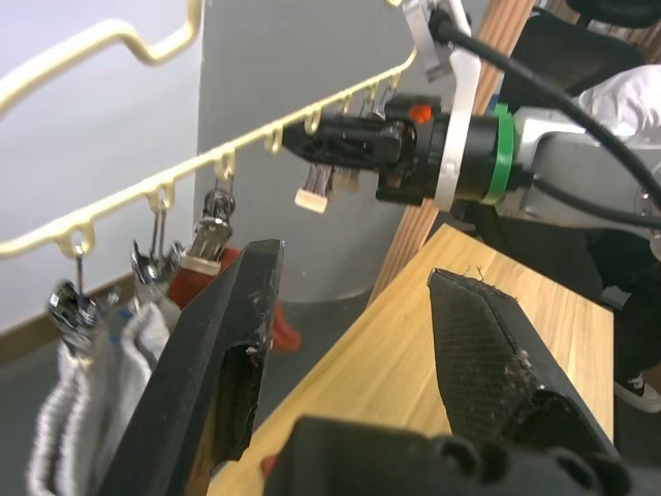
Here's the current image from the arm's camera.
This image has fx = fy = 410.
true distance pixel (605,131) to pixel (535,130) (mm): 40
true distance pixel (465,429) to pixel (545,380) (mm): 19
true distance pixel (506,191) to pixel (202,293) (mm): 201
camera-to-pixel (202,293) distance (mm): 76
